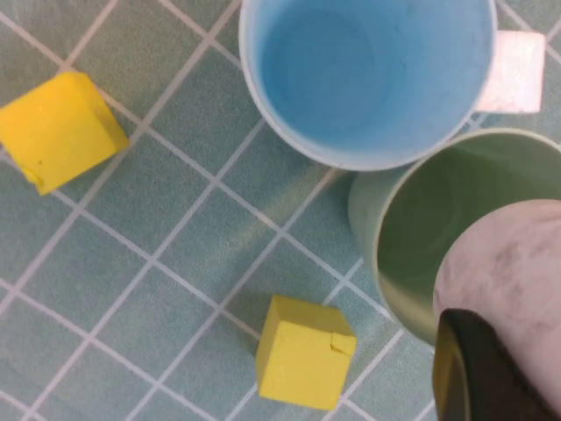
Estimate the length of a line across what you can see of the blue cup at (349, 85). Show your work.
Real size ≈ 7.2 cm
Edge pixels: (248, 85), (484, 85)
Apparent size = 484 − 248 = 236 px
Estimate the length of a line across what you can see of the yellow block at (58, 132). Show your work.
Real size ≈ 3.4 cm
Edge pixels: (34, 90), (82, 172)
Apparent size = √((82 − 34)² + (172 − 90)²) = 95 px
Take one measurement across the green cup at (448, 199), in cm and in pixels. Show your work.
Real size ≈ 6.2 cm
Edge pixels: (375, 283), (510, 129)
Apparent size = √((510 − 375)² + (283 − 129)²) = 205 px
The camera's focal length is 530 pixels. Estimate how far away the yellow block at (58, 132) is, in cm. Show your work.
Depth = focal length × real size ÷ apparent size = 530 × 3.4 ÷ 95 = 19.0 cm
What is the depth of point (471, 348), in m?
0.096
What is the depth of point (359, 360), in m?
0.268
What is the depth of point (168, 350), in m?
0.257
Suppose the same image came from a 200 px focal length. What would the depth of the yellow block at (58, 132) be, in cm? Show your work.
Depth = focal length × real size ÷ apparent size = 200 × 3.4 ÷ 95 = 7.2 cm
